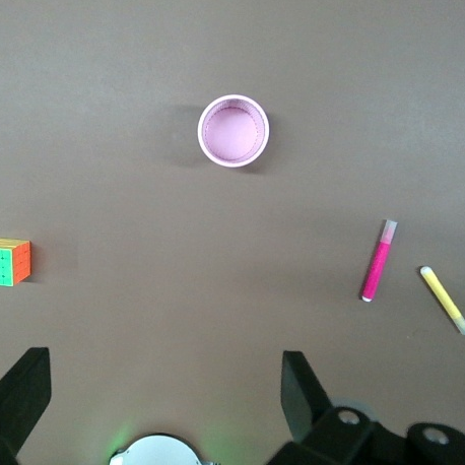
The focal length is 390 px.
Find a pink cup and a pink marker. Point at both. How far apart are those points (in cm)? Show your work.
Pink cup: pixel (234, 124), depth ≈ 57.7 cm
Pink marker: pixel (372, 284), depth ≈ 61.2 cm
Difference across the image ≈ 32.6 cm
Depth difference = 61.2 − 57.7 = 3.5 cm
Straight-line distance = √(difference across the image² + depth difference²) = √(32.6² + 3.5²) = 32.8 cm
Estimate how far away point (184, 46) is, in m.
0.572
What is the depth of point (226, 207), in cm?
61.3
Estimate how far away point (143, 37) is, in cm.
57.3
